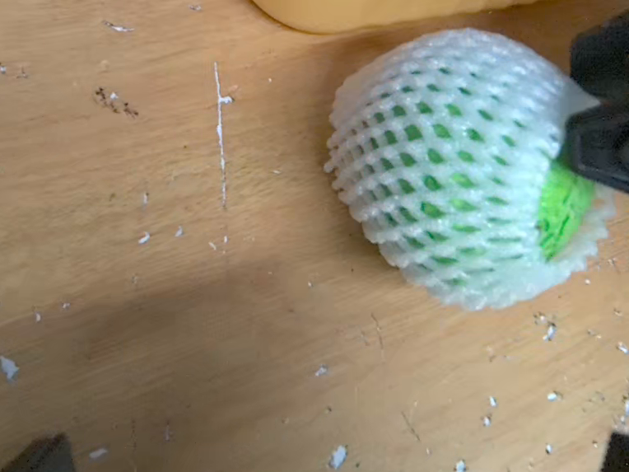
Find the distance between the spot at pixel 130,159 and the spot at pixel 384,321. Measure in centimetres. Format: JSON
Answer:
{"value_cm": 10.8}
Estimate depth: the spot at pixel 130,159. Measure in centimetres. Format: JSON
Answer:
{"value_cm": 20.6}
Checking: how far is the spot at pixel 118,328 from the spot at pixel 48,146, in centimetres? Format: JSON
Answer:
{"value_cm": 6.9}
please estimate depth for the spot at pixel 48,146
Measure in centimetres. Format: JSON
Answer:
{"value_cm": 20.3}
